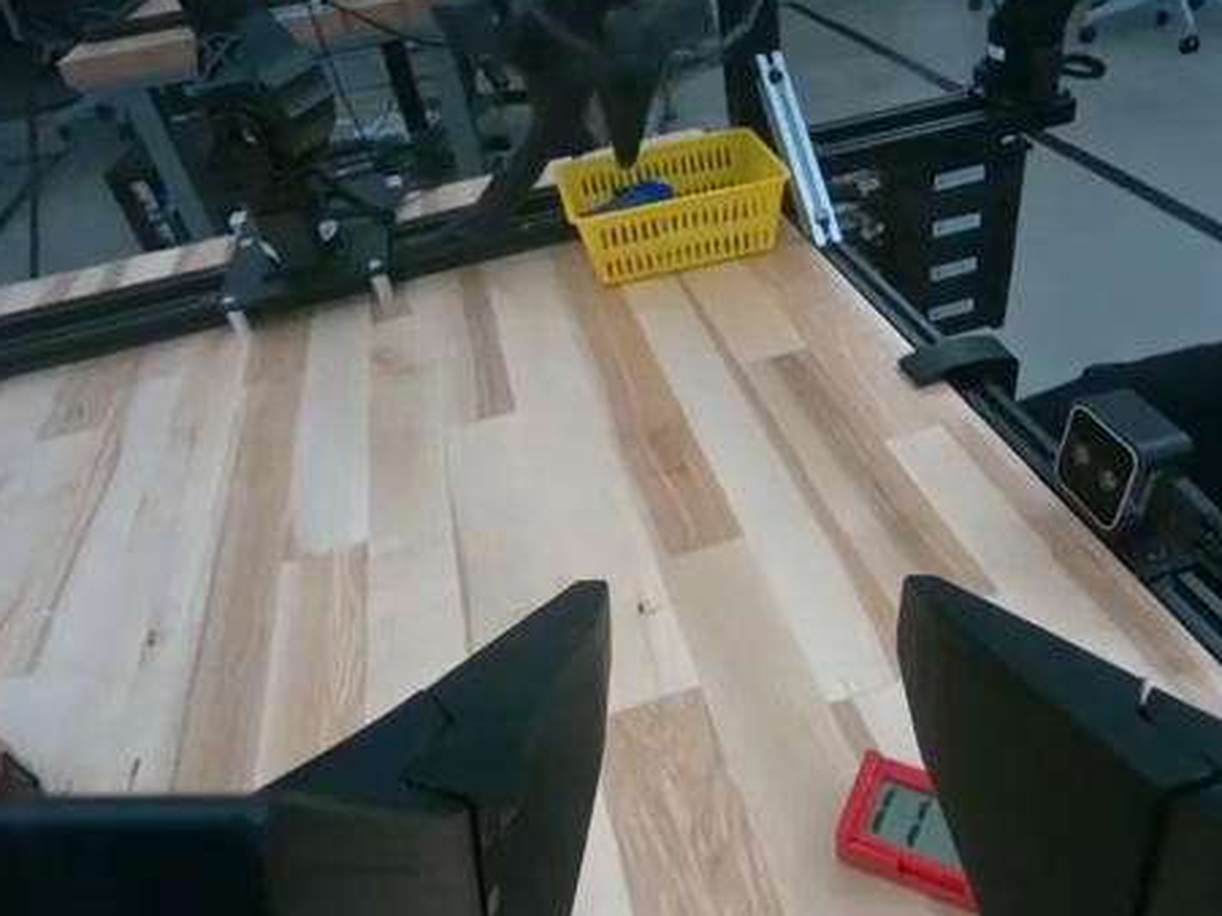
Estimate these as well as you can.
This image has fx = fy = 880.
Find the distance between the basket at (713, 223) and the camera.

about 24.2 inches

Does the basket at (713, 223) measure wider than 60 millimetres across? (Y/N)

Y

